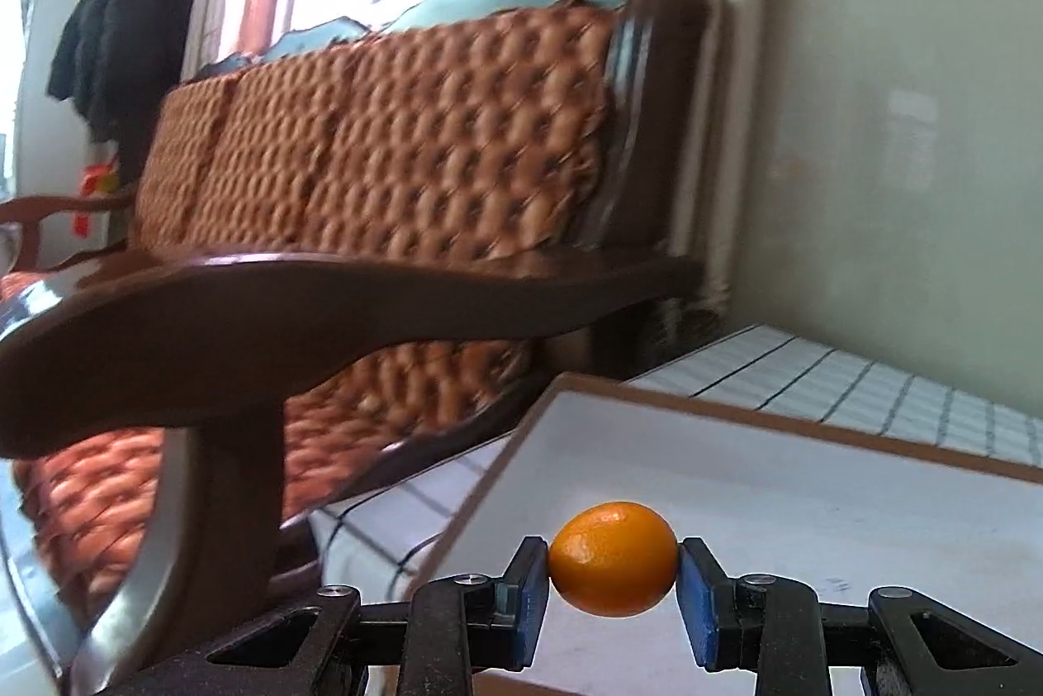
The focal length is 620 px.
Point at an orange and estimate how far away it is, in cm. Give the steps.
Pixel: (612, 562)
Edge pixels: (612, 502), (612, 616)
Apparent size = 616 − 502 = 114 px
Physical size ≈ 2.6 cm
Distance = focal length × physical size / apparent size = 620 × 2.6 / 114 = 14.1 cm
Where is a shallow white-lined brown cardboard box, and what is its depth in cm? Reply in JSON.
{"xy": [1016, 547], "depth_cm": 30.5}
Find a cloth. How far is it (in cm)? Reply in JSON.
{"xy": [135, 73], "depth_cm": 124.8}
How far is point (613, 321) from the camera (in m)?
0.615
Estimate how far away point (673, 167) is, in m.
0.671
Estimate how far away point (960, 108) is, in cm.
54.5
